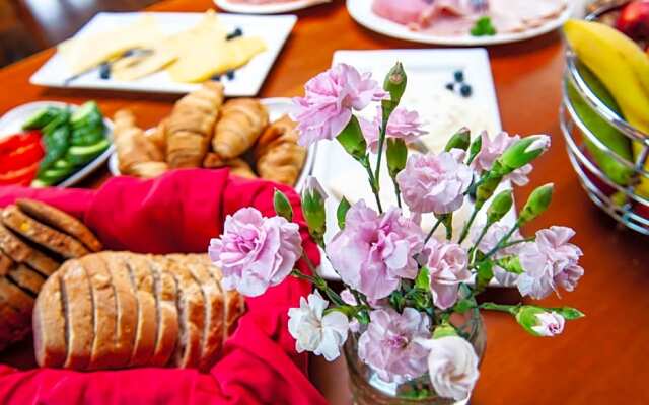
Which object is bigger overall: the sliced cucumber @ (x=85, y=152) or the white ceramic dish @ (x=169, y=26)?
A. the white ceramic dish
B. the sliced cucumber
A
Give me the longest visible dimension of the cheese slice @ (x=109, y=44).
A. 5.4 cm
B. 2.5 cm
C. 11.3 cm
C
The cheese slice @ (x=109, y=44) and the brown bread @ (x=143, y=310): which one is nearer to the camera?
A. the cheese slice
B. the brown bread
B
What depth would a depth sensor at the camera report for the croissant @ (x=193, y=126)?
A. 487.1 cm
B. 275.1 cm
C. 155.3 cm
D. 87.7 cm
D
